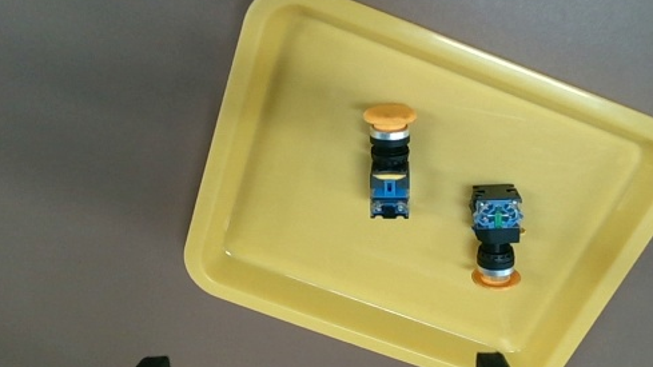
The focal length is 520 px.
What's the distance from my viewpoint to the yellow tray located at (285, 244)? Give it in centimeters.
Its depth is about 45 centimeters.

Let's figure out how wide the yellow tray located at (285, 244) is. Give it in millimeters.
Something like 330 millimeters.

